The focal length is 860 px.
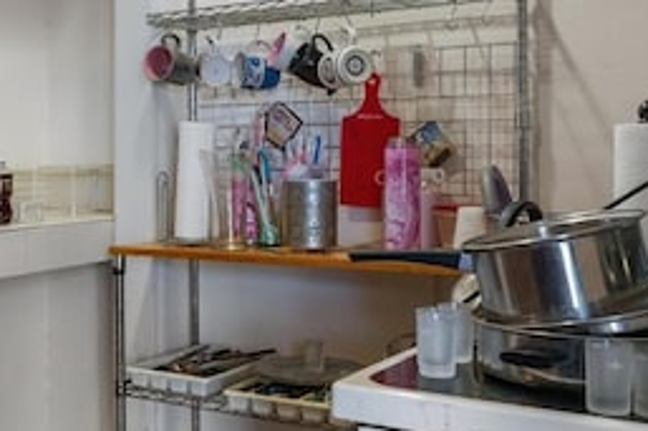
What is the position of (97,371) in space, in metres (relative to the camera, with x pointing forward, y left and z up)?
(2.55, 0.68, -0.47)

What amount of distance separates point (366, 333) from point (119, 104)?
34.7 inches

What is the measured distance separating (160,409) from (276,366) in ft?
1.34

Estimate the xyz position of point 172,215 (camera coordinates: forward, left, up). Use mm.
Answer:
(2253, 405, 1)

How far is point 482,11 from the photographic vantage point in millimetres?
2013

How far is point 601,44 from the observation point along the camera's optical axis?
1.91 metres

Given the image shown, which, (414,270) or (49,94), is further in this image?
(49,94)

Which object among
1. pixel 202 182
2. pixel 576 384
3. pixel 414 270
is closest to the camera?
pixel 576 384

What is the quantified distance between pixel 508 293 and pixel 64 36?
2.02 metres

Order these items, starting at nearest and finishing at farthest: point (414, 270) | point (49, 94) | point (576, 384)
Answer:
1. point (576, 384)
2. point (414, 270)
3. point (49, 94)

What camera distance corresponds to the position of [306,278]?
7.30 ft

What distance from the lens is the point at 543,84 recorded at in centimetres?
197

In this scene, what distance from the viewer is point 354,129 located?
2.00m

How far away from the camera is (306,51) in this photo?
6.62 feet

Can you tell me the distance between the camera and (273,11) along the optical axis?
2161 millimetres

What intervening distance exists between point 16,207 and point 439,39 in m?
1.22

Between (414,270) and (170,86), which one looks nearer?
(414,270)

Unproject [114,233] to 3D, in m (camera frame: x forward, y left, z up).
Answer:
(2.29, 0.57, -0.05)

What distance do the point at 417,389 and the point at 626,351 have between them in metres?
0.22

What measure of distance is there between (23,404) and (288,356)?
0.92m

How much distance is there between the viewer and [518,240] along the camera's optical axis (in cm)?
95

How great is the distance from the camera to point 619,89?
6.24ft

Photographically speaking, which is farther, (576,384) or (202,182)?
(202,182)
